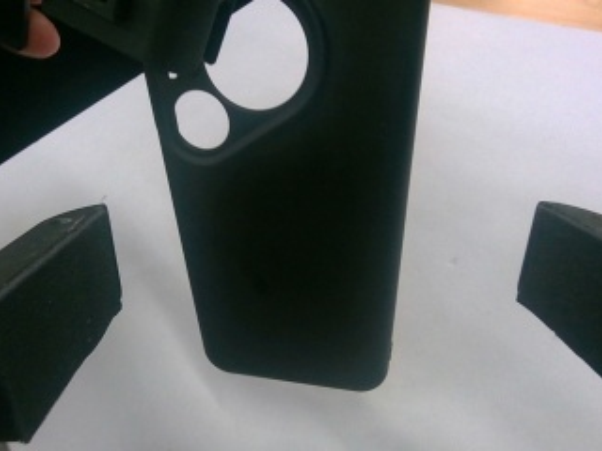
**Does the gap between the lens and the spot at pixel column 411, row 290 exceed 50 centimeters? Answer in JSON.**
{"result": false}

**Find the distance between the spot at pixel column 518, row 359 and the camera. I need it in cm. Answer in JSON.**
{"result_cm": 19.7}

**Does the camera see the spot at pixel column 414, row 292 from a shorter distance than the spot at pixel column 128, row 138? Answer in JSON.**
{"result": true}

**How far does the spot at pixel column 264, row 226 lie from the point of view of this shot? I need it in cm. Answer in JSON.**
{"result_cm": 12.9}

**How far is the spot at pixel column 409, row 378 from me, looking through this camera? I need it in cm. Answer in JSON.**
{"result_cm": 20.2}

